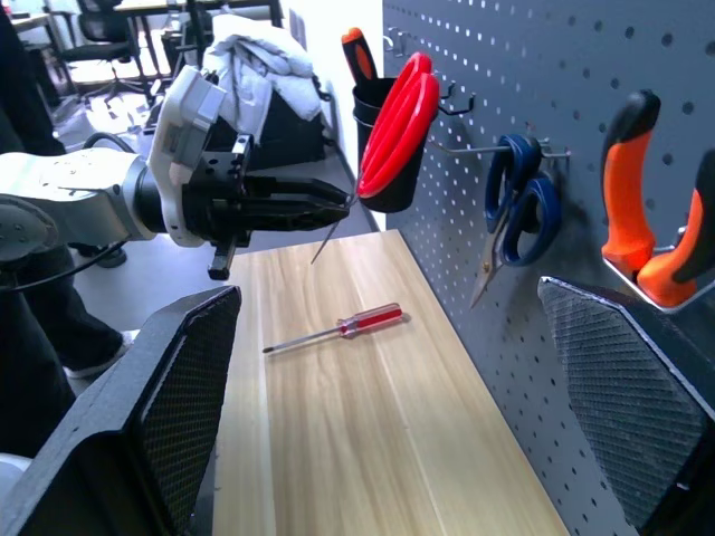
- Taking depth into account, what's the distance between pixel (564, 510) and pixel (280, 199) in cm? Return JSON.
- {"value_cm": 34.0}
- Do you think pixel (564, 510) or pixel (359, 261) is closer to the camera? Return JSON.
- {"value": "pixel (564, 510)"}
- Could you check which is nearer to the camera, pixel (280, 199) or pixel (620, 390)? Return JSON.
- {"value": "pixel (620, 390)"}
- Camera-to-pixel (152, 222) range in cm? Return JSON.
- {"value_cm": 33.9}
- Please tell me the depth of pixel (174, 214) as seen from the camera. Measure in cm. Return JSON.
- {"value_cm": 31.3}
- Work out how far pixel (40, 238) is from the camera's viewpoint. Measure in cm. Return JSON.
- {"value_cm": 33.6}
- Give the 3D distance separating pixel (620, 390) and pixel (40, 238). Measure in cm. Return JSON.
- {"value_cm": 38.8}
